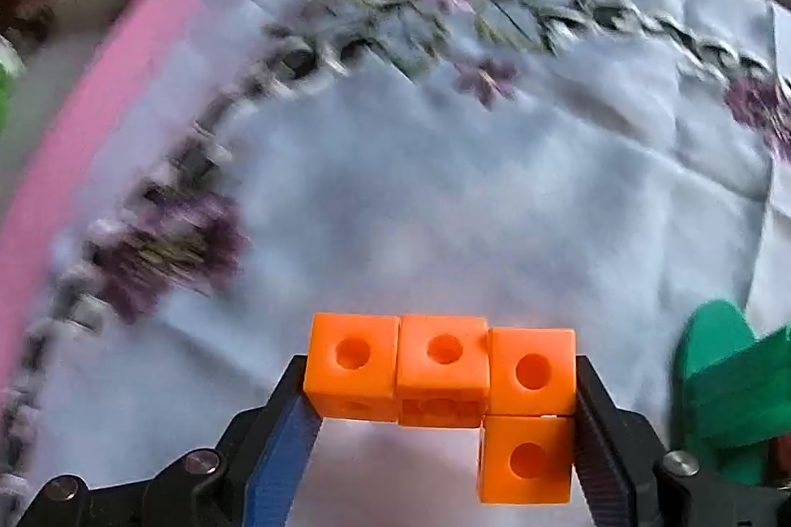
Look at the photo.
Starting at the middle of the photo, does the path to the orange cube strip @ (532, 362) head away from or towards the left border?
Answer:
Away from.
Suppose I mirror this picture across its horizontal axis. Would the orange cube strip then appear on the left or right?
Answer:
Right.
